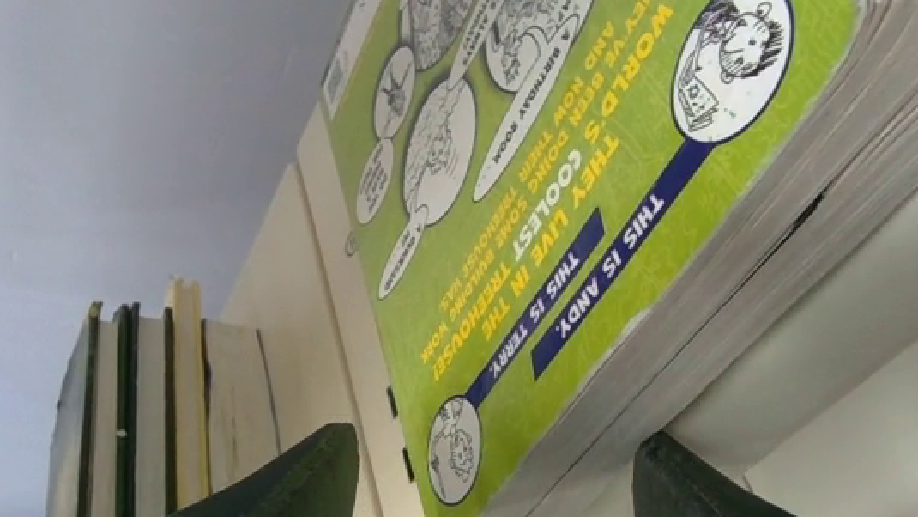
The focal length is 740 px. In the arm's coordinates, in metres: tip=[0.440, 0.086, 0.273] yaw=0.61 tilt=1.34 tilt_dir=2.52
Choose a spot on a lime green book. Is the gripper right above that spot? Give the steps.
Lime green book: pixel (644, 112)
Where the gripper would land: (490, 444)
Offset right in the picture ≈ 0.053 m
Offset up in the picture ≈ 0.044 m
Picture right, in the arm's axes = (cos(yaw), sin(yaw)) = (cos(0.61), sin(0.61)) = (0.820, 0.573)
Picture up, in the arm's axes = (-sin(yaw), cos(yaw)) = (-0.573, 0.820)
Move = offset right · picture right + offset up · picture up = 0.053 · (0.820, 0.573) + 0.044 · (-0.573, 0.820) = (0.018, 0.066) m
New position = tip + move = (0.440, 0.086) + (0.018, 0.066) = (0.458, 0.152) m
Length of the move = √(0.018² + 0.066²) = 0.068 m
Lined up (within 0.02 m)? 0.068 ≥ 0.02, so no
